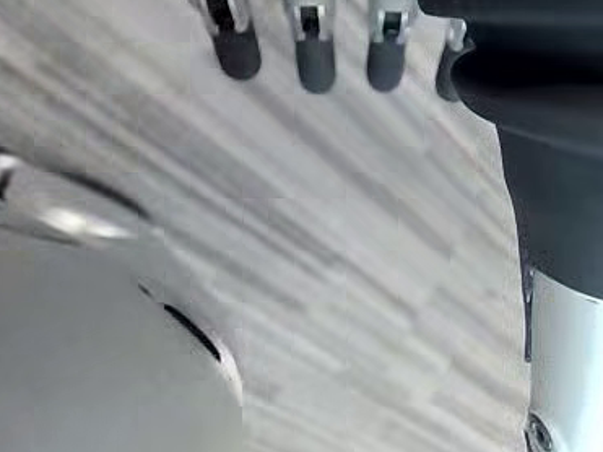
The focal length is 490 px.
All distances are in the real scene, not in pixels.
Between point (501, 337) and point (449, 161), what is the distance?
1.142 feet

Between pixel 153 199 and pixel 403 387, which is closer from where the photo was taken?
pixel 153 199

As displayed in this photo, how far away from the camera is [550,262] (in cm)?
8.7

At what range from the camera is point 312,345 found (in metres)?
0.727

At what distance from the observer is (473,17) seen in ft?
0.211

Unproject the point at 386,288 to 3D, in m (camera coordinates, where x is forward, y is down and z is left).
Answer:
(0.758, 0.096, -0.133)

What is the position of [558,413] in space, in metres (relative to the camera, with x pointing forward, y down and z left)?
(0.124, 0.049, -0.067)

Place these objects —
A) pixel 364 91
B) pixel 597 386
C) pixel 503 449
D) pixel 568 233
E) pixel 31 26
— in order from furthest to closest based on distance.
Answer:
pixel 503 449 > pixel 364 91 > pixel 31 26 > pixel 597 386 > pixel 568 233

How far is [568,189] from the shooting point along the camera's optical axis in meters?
0.070

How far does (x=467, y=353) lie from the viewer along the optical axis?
847mm

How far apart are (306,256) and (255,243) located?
77mm

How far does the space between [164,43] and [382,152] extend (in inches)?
12.91

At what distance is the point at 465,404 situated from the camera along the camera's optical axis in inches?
33.95

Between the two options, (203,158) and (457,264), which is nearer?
(203,158)

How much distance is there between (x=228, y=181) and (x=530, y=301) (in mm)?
546

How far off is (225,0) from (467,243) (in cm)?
73.3

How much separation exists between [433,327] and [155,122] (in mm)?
532

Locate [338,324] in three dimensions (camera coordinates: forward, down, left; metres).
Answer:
(0.738, 0.145, -0.058)

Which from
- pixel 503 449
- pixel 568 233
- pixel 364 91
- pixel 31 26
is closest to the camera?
pixel 568 233

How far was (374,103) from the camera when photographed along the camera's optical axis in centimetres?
69.8

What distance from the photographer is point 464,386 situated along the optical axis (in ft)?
2.803

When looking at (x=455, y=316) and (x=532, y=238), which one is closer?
(x=532, y=238)

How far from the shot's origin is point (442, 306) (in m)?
0.809
